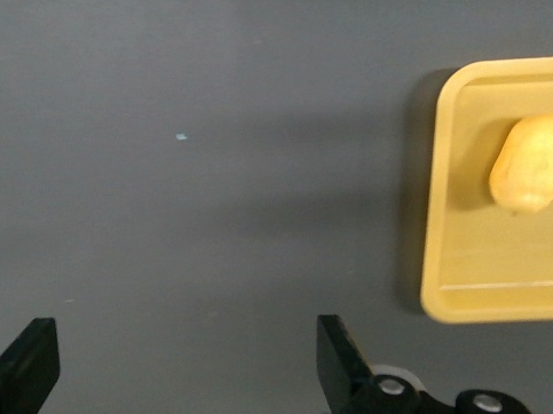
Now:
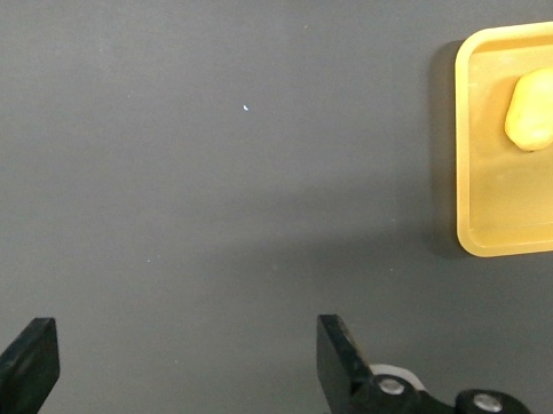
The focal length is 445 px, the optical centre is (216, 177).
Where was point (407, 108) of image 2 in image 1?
[376, 145]
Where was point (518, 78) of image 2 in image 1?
[514, 121]
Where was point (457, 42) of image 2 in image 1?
[446, 71]
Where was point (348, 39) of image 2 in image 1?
[311, 58]
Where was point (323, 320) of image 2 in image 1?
on the gripper
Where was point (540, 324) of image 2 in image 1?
[506, 392]
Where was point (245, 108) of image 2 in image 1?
[180, 133]
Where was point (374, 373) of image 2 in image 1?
on the gripper
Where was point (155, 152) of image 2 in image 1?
[71, 178]
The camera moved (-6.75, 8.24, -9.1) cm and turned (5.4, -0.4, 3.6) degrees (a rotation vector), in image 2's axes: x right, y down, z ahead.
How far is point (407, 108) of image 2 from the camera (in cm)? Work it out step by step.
Same point in image 1: (376, 145)
Lens distortion: small
Without the rotation = (376, 145) rotated by (-5.4, 0.4, -3.6) degrees = (378, 177)
Disparity in y = 177 - 108 = 69 px
Pixels from centre = 177 - 177 = 0 px
Depth = (focal length × move down - pixels from centre × move ahead) / disparity = (445 × 8.24 - 0 × (-9.1)) / 69 = (3666.8 - 0) / 69 = 3666.8 / 69 = 53.1 cm
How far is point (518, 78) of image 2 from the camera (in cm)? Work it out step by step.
Same point in image 1: (514, 121)
Lens distortion: small
Without the rotation = (514, 121) rotated by (-5.4, 0.4, -3.6) degrees = (513, 144)
Disparity in y = 144 - 78 = 66 px
Pixels from centre = 144 - 177 = -33 px
Depth = (focal length × move down - pixels from centre × move ahead) / disparity = (445 × 8.24 - (-33) × (-9.1)) / 66 = (3666.8 - 300.3) / 66 = 3366.5 / 66 = 51.0 cm
